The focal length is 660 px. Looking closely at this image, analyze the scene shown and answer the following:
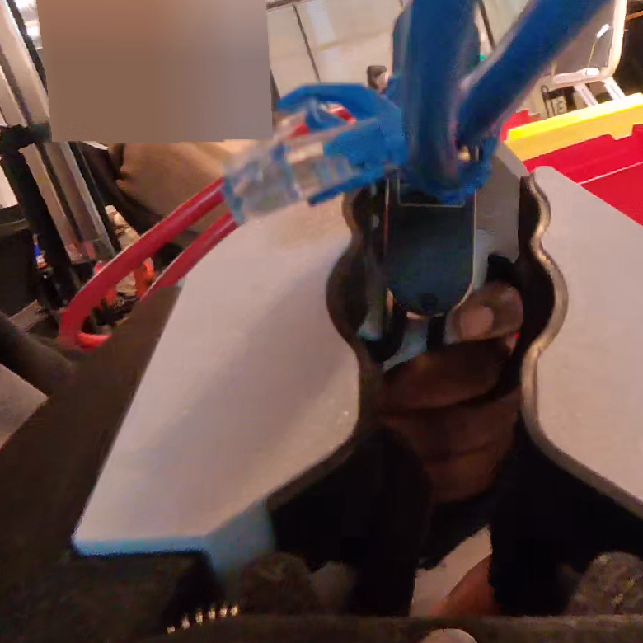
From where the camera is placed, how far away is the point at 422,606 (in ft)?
0.973

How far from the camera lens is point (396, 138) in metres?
0.094

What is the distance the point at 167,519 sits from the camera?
72 mm

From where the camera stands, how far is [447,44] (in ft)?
0.224

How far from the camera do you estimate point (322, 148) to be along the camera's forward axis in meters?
0.098

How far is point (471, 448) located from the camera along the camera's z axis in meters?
0.237
